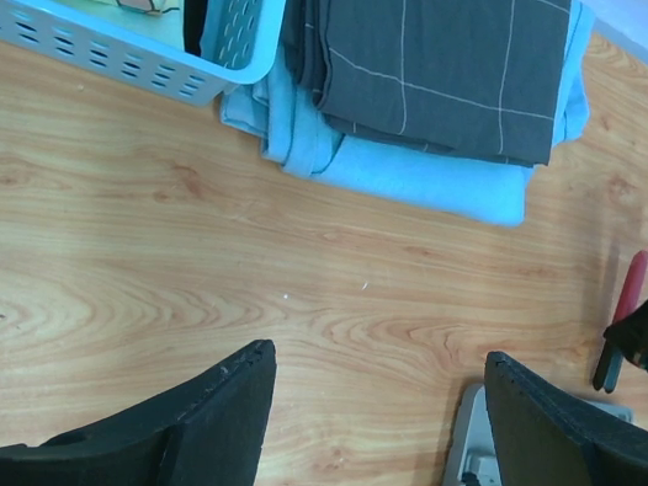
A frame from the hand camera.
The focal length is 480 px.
Horizontally, the light blue cloth at [271, 108] is offset from the gripper to the left.
To center on the light blue basket at [33, 22], the arm must translate left.
The axial distance from the jaws to the light blue basket at [33, 22] is 146 mm.
The along-axis distance from the fingertips to the light blue cloth at [271, 108] works out to 192 mm.
